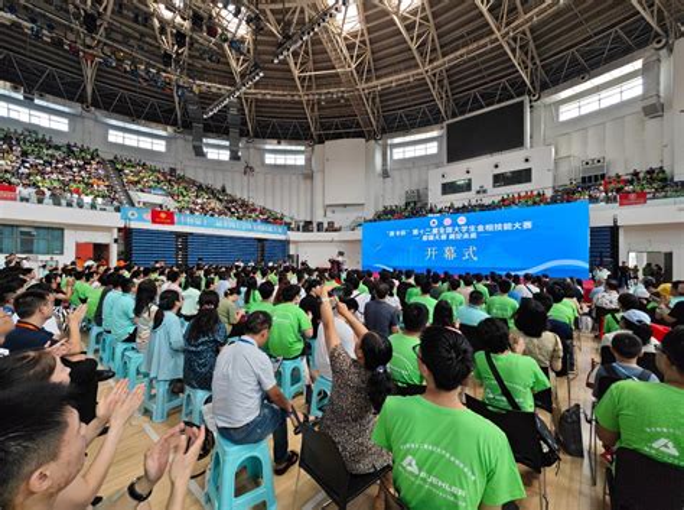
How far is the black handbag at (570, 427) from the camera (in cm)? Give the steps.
Edges: (576, 403), (579, 458)
Physical span ≈ 37.6 cm
Span in pixels = sqrt((579 - 576)^2 + (458 - 403)^2) = 55 px
Focal length ≈ 320 px
Depth = focal length * physical span / span in pixels = 320 * 37.6 / 55 = 218.8 cm
